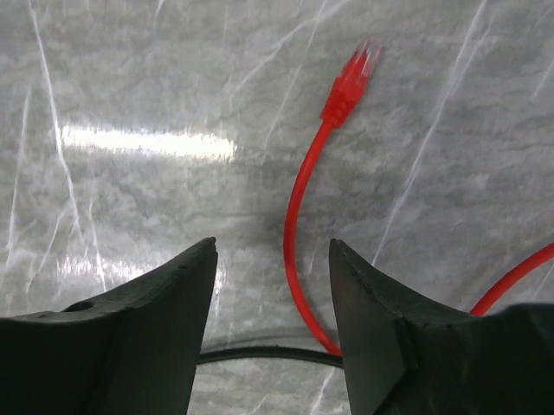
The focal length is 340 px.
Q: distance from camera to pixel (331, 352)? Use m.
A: ~0.195 meters
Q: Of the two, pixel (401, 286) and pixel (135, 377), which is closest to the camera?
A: pixel (135, 377)
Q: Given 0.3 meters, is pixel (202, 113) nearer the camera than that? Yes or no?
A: yes
